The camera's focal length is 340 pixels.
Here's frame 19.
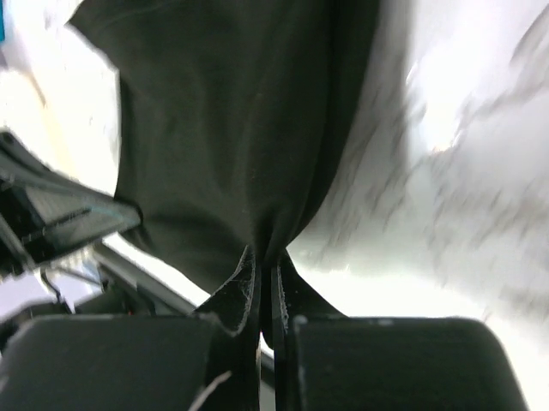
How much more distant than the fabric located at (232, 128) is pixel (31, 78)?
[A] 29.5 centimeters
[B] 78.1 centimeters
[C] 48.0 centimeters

A

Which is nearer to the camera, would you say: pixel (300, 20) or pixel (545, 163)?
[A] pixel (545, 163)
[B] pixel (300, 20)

A

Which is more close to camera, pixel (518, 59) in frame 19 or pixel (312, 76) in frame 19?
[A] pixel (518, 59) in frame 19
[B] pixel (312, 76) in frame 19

A

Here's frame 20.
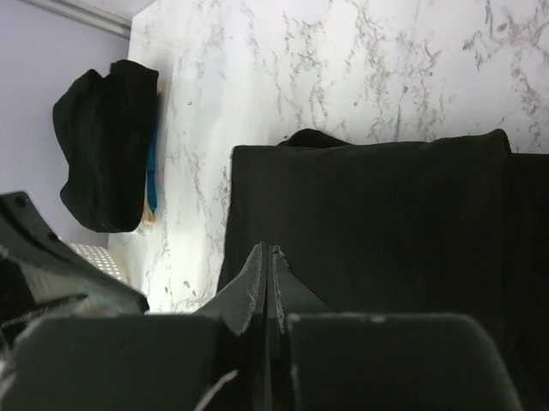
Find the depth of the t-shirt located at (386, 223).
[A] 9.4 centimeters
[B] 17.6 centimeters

B

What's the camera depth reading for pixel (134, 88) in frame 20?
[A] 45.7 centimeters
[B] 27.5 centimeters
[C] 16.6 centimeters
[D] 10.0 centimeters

A

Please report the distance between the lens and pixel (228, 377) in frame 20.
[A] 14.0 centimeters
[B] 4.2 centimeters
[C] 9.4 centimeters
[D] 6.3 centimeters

B

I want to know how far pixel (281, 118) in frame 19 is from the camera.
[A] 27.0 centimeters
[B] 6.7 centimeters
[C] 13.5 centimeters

C

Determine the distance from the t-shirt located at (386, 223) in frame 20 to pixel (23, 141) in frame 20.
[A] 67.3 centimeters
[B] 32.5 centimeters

A

